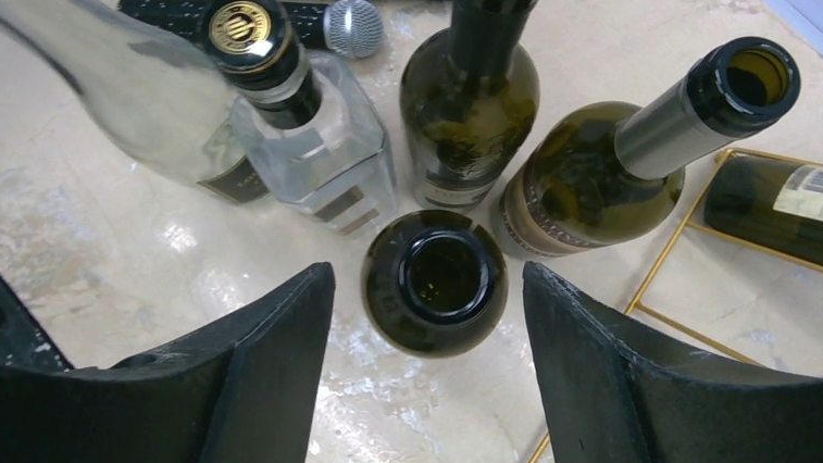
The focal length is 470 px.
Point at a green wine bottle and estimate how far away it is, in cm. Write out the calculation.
Position in the image: (803, 209)
Edge pixels: (791, 254), (805, 165)
Span in pixels = sqrt((805 - 791)^2 + (254 - 165)^2) = 90 px
Real span: about 6.7 cm
Depth = focal length * real span / span in pixels = 470 * 6.7 / 90 = 35.0 cm
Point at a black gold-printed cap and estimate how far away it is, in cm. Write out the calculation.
Position in the image: (247, 39)
Edge pixels: (217, 66), (284, 10)
Span in pixels = sqrt((284 - 217)^2 + (66 - 10)^2) = 87 px
Real span: about 2.7 cm
Depth = focal length * real span / span in pixels = 470 * 2.7 / 87 = 14.6 cm
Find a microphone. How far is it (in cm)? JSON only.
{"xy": [339, 26], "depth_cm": 40.0}
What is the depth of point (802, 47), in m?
0.457
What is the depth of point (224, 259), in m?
0.413
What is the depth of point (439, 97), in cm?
22.1
